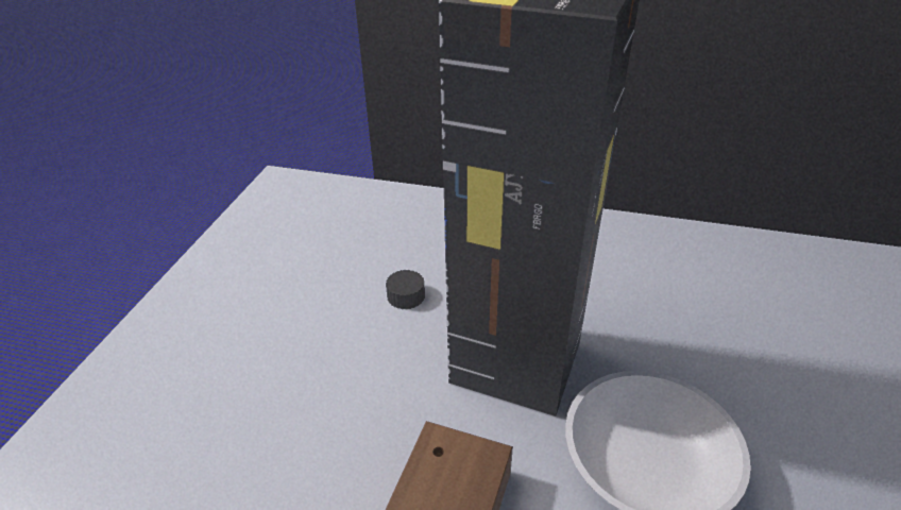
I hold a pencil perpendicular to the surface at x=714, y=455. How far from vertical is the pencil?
around 45 degrees
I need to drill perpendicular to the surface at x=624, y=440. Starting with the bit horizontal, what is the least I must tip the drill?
around 90 degrees
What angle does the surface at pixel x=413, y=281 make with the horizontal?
around 0 degrees
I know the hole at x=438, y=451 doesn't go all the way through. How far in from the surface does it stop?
around 5 millimeters
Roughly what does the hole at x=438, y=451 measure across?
around 5 millimeters
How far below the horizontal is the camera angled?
around 39 degrees
